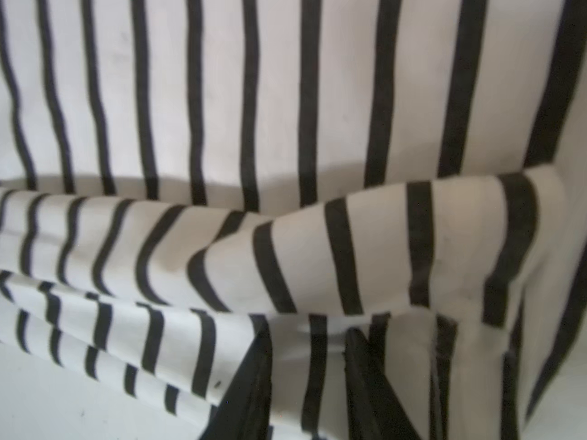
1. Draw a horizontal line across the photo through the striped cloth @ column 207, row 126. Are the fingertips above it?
No.
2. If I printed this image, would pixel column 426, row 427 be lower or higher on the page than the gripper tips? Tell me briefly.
Pixel column 426, row 427 is lower in the image.
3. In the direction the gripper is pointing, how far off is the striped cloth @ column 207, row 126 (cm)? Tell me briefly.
2.4 cm forward.
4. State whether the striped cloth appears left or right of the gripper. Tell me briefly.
Left, that's it.
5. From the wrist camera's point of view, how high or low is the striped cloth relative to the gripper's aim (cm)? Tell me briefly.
You need 5.9 cm up.
